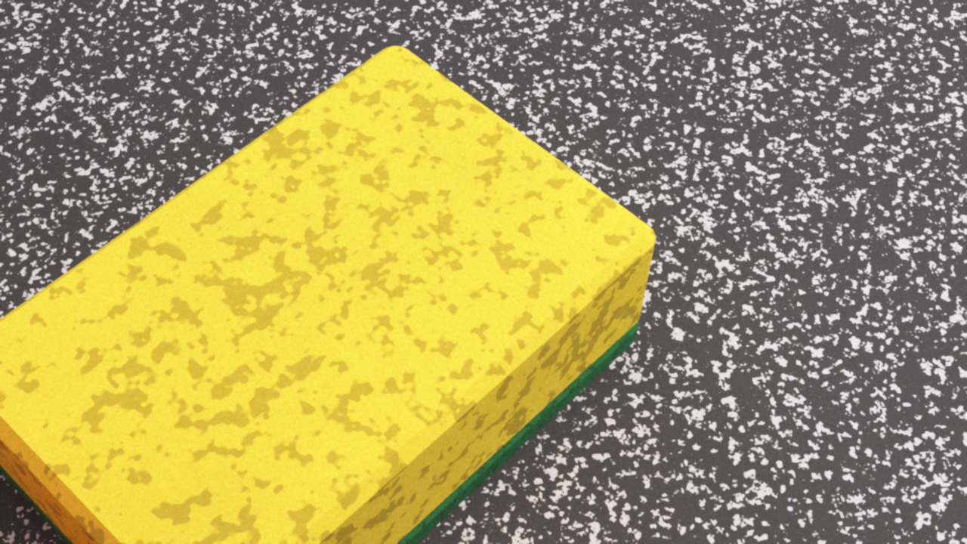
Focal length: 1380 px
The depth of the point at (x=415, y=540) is 0.229m.
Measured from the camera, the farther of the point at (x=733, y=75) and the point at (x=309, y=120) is the point at (x=733, y=75).
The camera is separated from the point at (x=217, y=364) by 0.213m.
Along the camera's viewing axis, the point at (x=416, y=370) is 0.213m out.
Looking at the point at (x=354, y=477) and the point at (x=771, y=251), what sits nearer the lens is the point at (x=354, y=477).
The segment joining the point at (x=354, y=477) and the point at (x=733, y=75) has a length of 0.139m.
